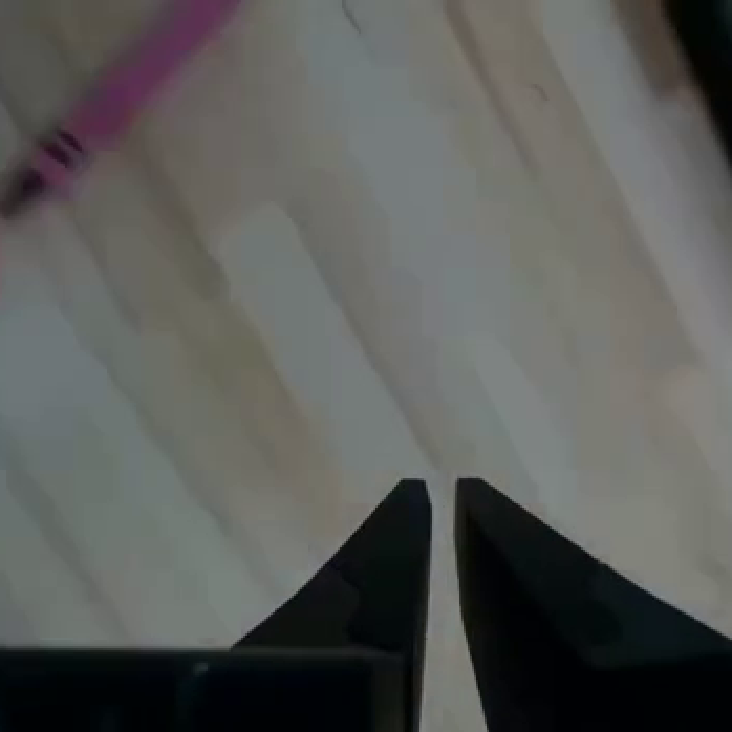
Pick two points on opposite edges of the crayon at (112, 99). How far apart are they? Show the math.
Real size ≈ 1.3 cm
Opposite edges: (91, 79), (132, 118)
Size in the image = √((132 − 91)² + (118 − 79)²) = 57 px
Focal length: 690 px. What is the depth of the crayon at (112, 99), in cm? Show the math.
Distance from the camera = focal length × real size / size in the image = 690 × 1.3 / 57 = 15.7 cm
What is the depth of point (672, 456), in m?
0.22
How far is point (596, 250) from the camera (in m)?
0.21
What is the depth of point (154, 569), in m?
0.18
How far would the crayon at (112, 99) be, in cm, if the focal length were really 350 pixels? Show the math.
Distance from the camera = focal length × real size / size in the image = 350 × 1.3 / 57 = 8.0 cm
